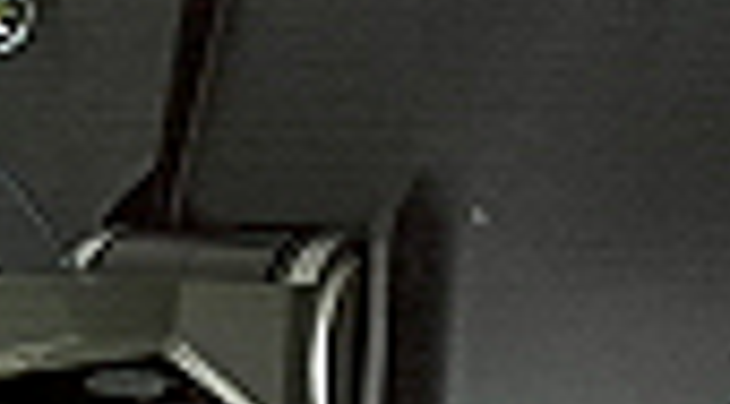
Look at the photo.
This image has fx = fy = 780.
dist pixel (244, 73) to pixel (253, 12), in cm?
~5.1 centimeters
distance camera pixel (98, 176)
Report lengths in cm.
I'd estimate 57.4 centimeters.
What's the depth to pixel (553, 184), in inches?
17.4 inches, roughly.
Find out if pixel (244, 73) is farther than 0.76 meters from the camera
No.
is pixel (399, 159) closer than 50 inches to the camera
Yes.
